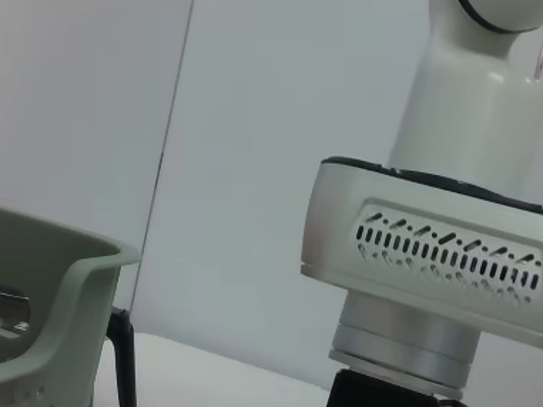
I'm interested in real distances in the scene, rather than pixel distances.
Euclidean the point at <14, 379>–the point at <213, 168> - 0.715 metres.
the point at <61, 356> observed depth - 0.337 metres.
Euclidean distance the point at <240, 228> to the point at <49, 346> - 0.680 metres.
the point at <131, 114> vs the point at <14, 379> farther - The point at <131, 114>.
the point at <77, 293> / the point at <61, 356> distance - 0.026 metres.
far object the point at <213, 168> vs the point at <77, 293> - The point at <213, 168>.
